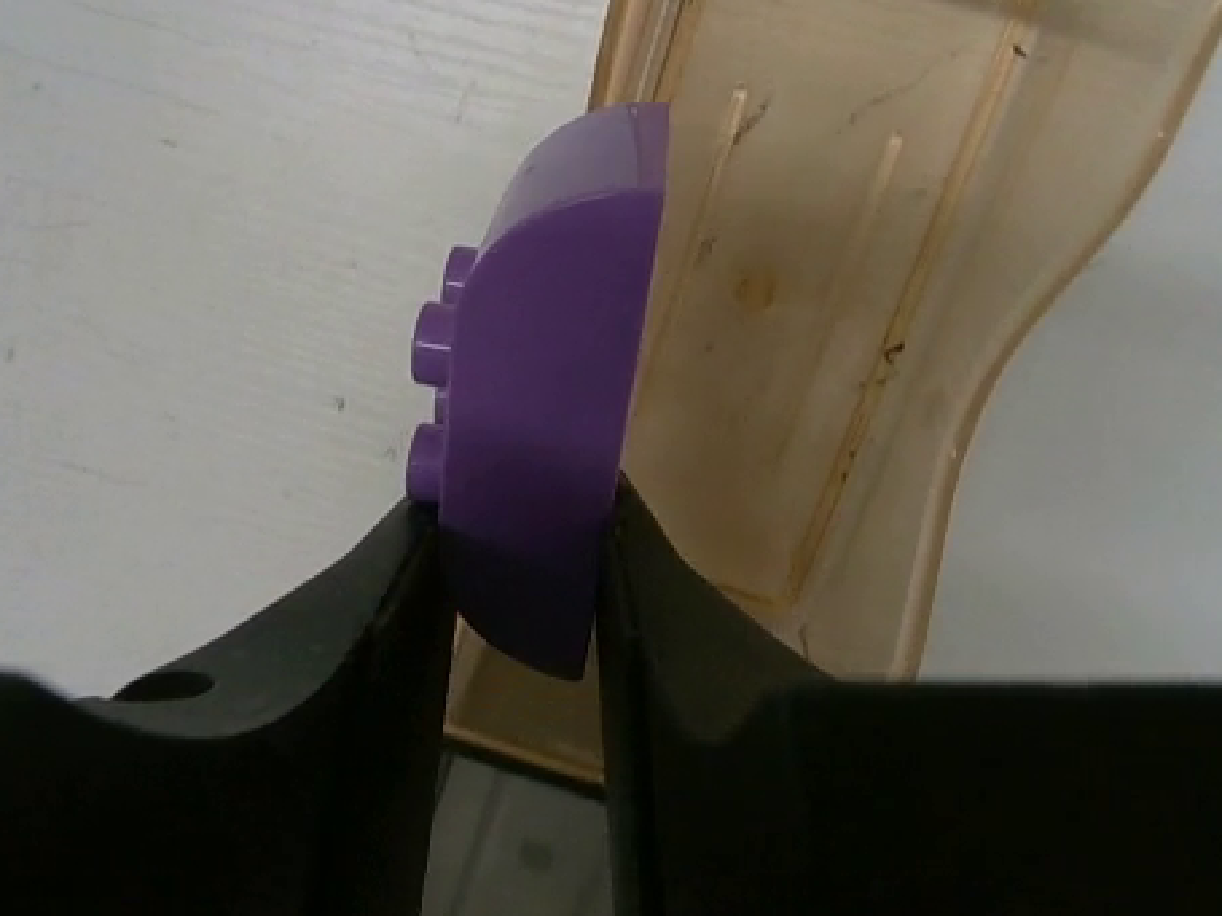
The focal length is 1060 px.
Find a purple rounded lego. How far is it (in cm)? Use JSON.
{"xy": [551, 361], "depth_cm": 11.3}
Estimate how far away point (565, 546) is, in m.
0.122
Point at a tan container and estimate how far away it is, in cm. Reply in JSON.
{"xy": [895, 119], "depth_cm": 20.9}
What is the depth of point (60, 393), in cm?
25.2
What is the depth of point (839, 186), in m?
0.214
